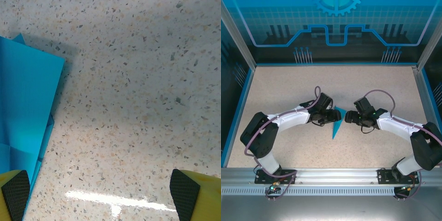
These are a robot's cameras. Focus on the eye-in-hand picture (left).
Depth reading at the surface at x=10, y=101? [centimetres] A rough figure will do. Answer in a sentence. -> The z-distance from the camera to the surface at x=10, y=101 is 17 centimetres.
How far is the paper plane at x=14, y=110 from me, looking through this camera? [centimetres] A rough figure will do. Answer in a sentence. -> The distance from the camera to the paper plane at x=14, y=110 is 17 centimetres.
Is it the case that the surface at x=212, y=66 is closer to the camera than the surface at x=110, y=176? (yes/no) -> Yes.
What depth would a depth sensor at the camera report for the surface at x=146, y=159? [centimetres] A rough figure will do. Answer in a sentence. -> The estimated depth of the surface at x=146, y=159 from the camera is 14 centimetres.
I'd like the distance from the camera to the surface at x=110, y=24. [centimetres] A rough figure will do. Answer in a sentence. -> The surface at x=110, y=24 lies at roughly 15 centimetres from the camera.
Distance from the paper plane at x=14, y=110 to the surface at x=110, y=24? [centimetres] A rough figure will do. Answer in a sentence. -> The Euclidean distance from the surface at x=110, y=24 to the paper plane at x=14, y=110 measures 12 centimetres.
